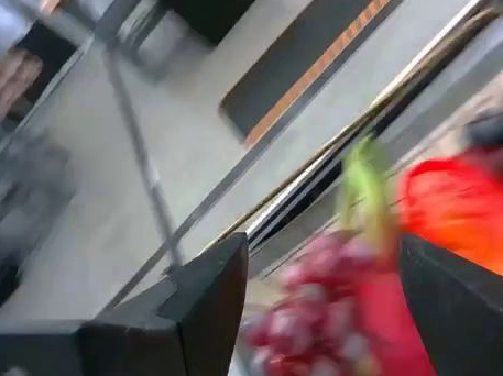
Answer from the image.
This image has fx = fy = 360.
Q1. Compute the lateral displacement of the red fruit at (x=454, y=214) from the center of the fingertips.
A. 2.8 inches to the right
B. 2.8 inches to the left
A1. A. 2.8 inches to the right

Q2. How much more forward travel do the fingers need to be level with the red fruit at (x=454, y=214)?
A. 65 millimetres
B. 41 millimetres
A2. A. 65 millimetres

